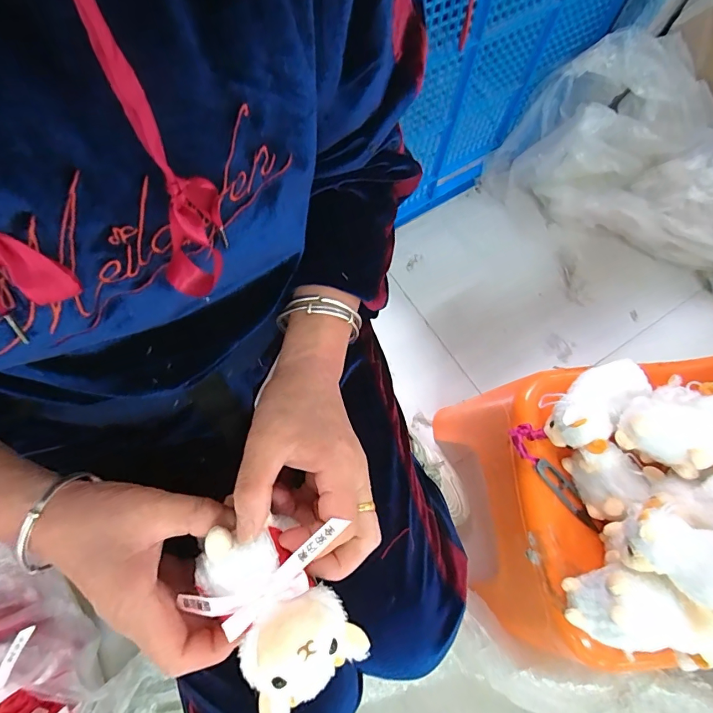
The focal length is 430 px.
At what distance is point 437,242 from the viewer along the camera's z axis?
3.207ft

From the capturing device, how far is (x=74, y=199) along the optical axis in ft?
0.653

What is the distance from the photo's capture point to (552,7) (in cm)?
67.8

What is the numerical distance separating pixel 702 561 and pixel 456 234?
2.559 feet

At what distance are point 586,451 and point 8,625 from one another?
600 mm

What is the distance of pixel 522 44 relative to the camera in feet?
2.338

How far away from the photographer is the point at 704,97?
796 mm

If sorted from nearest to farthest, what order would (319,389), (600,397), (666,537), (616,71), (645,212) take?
(319,389) < (666,537) < (600,397) < (616,71) < (645,212)

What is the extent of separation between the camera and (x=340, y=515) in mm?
252

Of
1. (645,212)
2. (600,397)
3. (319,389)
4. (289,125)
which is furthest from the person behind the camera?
(645,212)

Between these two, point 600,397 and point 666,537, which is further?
point 600,397

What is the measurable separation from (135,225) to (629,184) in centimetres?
97.2

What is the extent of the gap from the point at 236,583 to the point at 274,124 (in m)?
0.259

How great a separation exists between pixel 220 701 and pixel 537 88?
103.0 centimetres

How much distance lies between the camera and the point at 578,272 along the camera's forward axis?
0.939 m

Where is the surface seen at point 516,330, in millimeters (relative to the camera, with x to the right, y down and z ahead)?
(340, -55, 912)

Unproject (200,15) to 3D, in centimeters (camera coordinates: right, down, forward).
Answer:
(-6.6, -14.4, 18.1)

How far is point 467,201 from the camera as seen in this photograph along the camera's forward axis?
3.300 feet

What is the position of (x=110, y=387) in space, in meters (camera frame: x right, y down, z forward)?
(-0.183, 0.023, 0.319)

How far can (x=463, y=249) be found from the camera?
3.190ft

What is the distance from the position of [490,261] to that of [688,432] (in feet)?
2.079

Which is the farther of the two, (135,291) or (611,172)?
(611,172)

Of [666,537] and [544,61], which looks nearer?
[666,537]
